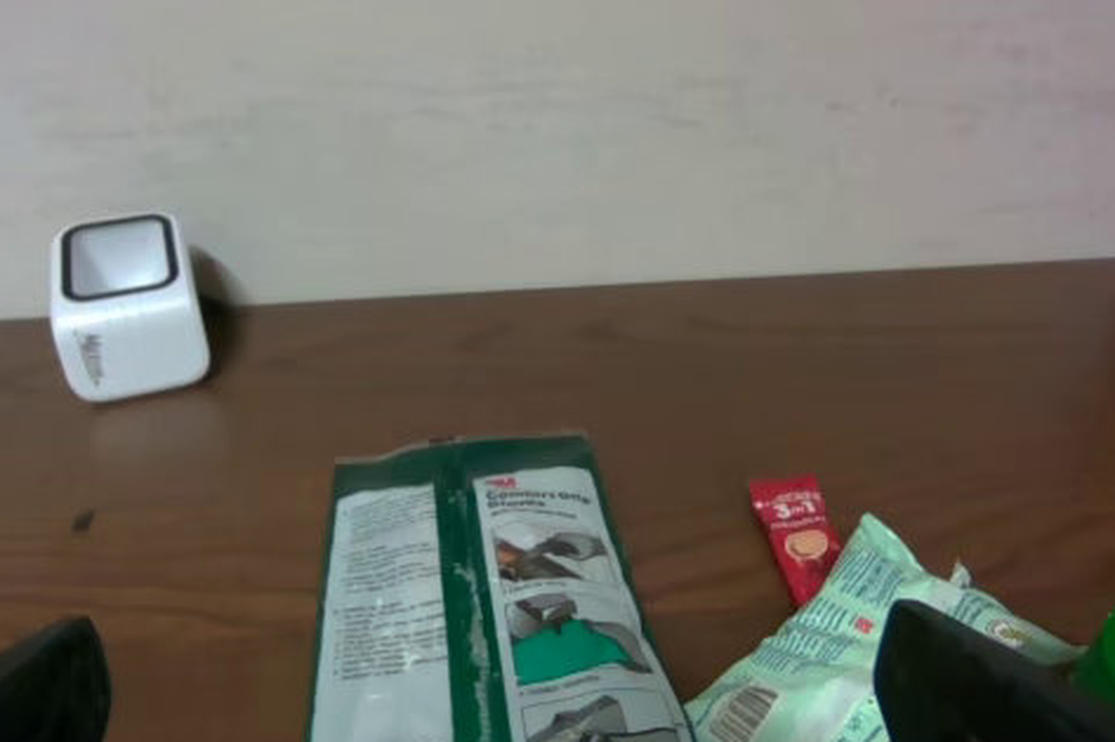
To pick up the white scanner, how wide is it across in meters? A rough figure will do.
0.08 m
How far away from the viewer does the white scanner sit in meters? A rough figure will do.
0.46 m
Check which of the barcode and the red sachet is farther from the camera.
The red sachet
